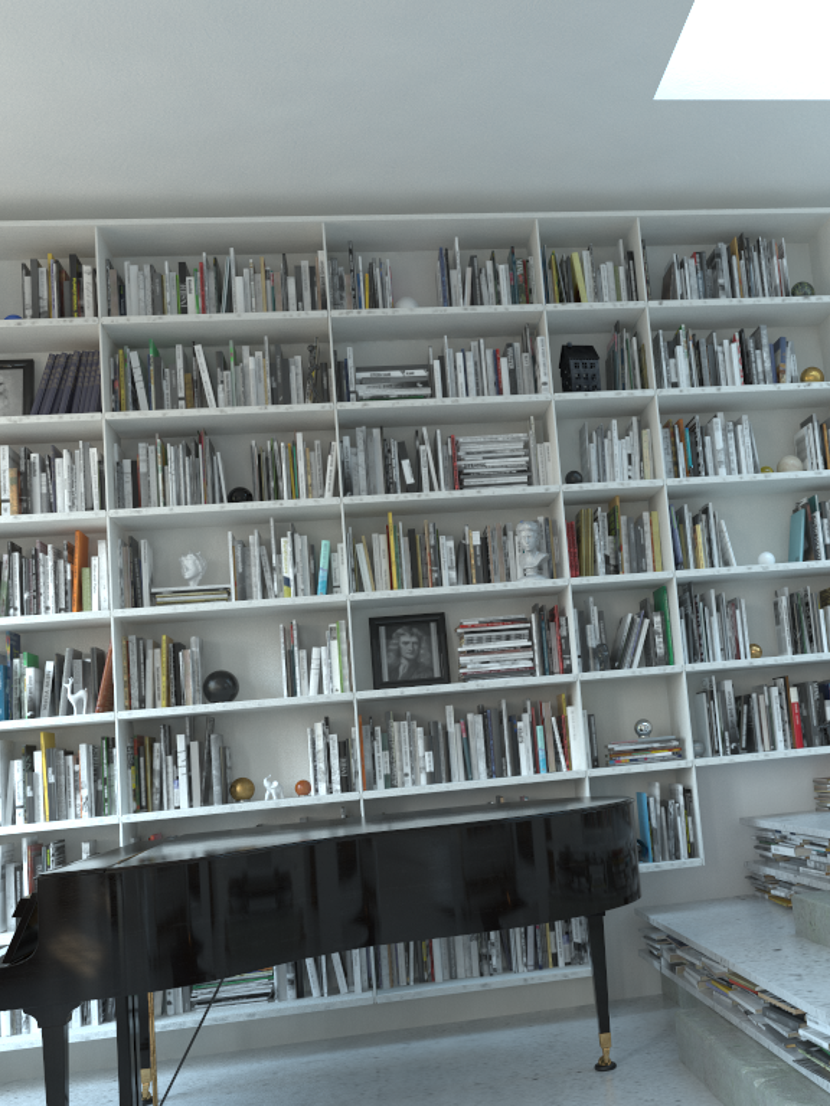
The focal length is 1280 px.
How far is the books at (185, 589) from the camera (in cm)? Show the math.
Endpoints: (151, 591), (230, 587)
Real size ≈ 30.3 cm
Apparent size = √((230 - 151)² + (591 - 587)²) = 79 px
Distance = focal length × real size / apparent size = 1280 × 30.3 / 79 = 490.9 cm
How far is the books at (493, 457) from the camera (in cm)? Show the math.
Endpoints: (460, 459), (527, 456)
Real size ≈ 26.9 cm
Apparent size = √((527 - 460)² + (459 - 456)²) = 67 px
Distance = focal length × real size / apparent size = 1280 × 26.9 / 67 = 513.9 cm
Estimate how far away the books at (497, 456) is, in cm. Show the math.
Endpoints: (458, 456), (527, 457)
Real size ≈ 28.0 cm
Apparent size = √((527 - 458)² + (457 - 456)²) = 69 px
Distance = focal length × real size / apparent size = 1280 × 28.0 / 69 = 519.4 cm
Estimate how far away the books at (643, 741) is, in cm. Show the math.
Endpoints: (606, 744), (679, 741)
Real size ≈ 28.6 cm
Apparent size = √((679 - 606)² + (744 - 741)²) = 73 px
Distance = focal length × real size / apparent size = 1280 × 28.6 / 73 = 501.5 cm
